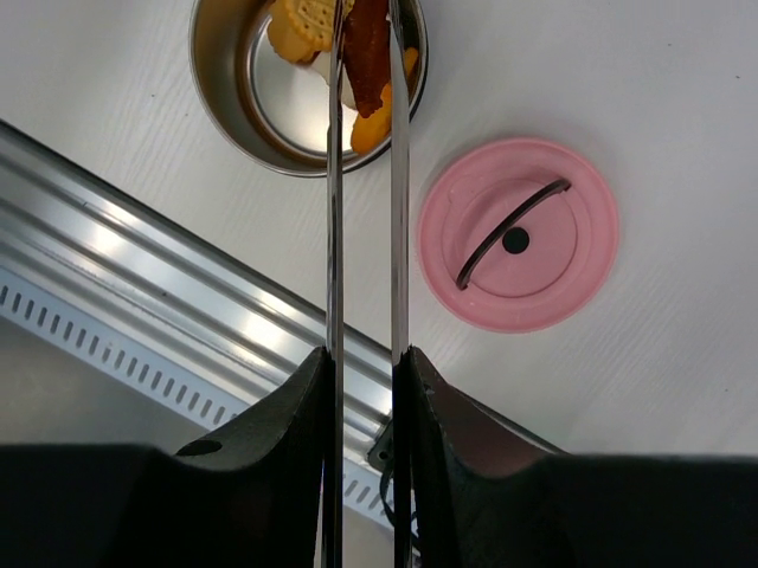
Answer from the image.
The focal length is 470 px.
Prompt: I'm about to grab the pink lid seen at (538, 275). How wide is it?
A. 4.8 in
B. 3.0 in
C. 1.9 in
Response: A. 4.8 in

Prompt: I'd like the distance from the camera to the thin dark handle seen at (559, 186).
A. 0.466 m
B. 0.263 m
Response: B. 0.263 m

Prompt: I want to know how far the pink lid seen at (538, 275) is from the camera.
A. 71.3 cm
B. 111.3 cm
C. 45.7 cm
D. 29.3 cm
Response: D. 29.3 cm

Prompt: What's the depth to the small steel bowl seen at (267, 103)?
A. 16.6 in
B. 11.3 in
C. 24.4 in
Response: B. 11.3 in

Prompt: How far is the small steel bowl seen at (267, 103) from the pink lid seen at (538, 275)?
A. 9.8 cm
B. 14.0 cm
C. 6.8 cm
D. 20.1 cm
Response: D. 20.1 cm

